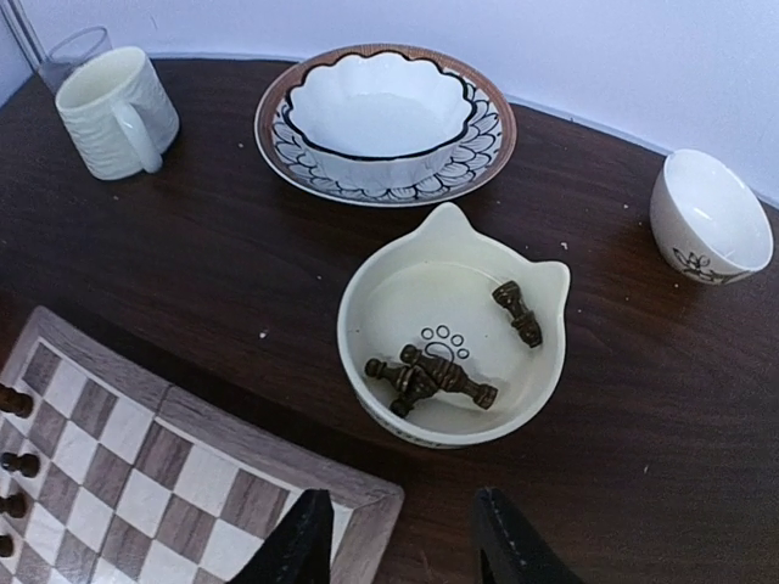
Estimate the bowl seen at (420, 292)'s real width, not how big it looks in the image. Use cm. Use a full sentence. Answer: Measured across, the bowl seen at (420, 292) comes to 12.5cm.
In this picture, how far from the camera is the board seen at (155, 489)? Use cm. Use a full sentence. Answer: The board seen at (155, 489) sits 18.0cm from the camera.
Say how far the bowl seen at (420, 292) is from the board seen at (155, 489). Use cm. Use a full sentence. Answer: The straight-line distance between the bowl seen at (420, 292) and the board seen at (155, 489) is 19.8cm.
